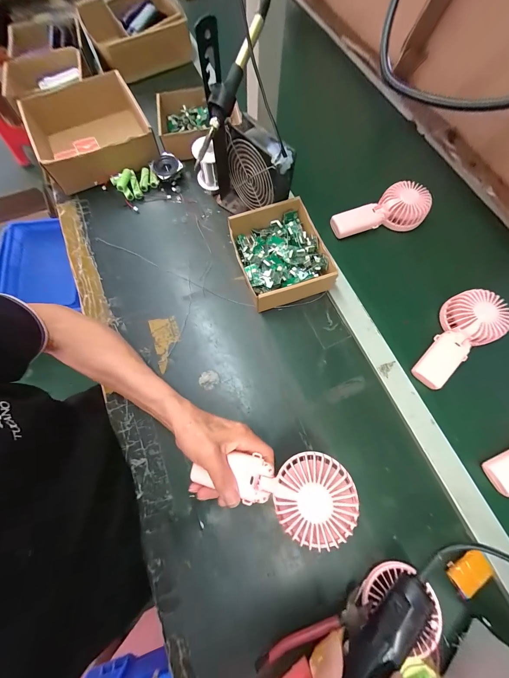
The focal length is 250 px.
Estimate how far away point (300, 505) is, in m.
0.269
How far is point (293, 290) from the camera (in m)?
0.408
